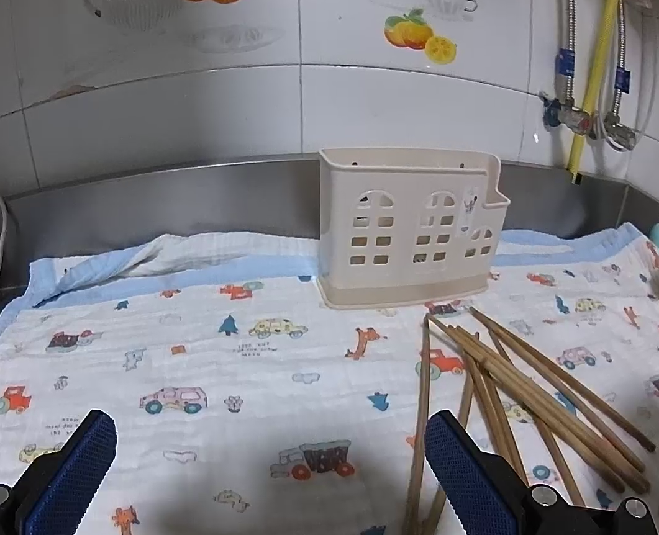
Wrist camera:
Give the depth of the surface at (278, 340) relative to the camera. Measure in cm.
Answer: ~32.5 cm
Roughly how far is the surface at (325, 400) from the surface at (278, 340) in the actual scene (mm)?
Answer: ~77 mm
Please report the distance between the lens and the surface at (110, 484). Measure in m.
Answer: ~0.188 m
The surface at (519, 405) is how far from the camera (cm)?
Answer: ~27.3 cm
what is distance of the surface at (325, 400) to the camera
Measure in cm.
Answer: ~27.1 cm
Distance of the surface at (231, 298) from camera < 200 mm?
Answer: no
